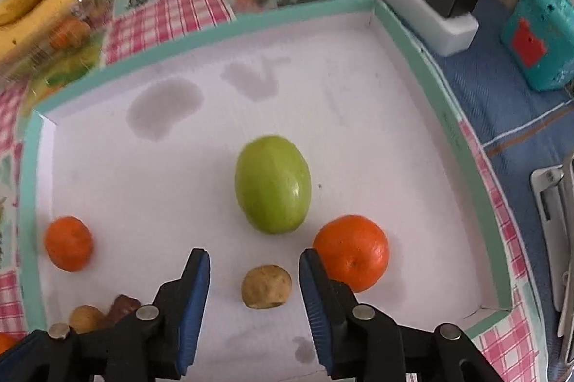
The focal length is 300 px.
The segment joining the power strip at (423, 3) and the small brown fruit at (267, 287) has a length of 245mm.
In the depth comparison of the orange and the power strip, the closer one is the orange.
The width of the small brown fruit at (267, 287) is 26mm.
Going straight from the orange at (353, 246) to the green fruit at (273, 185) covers 46mm.
